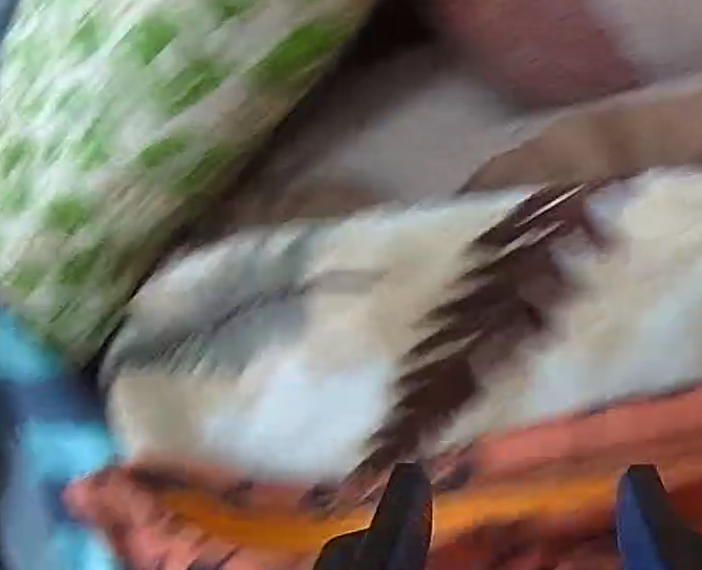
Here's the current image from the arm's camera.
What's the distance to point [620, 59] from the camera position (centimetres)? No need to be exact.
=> 25 centimetres.
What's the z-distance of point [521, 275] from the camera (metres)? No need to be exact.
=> 0.21 metres.
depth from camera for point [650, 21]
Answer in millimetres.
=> 231 millimetres.
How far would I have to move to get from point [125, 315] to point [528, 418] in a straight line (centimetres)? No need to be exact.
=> 29 centimetres.
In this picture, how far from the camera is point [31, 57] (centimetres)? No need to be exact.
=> 30 centimetres.
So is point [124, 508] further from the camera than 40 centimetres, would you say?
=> No.
